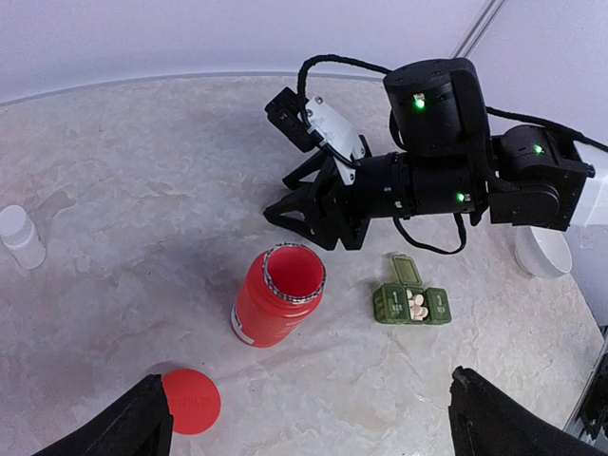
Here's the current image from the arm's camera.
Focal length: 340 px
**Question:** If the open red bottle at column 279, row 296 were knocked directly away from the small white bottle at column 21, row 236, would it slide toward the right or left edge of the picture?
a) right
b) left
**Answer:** a

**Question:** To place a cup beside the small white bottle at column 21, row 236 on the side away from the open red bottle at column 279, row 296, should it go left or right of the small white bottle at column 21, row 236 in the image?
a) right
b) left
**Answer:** b

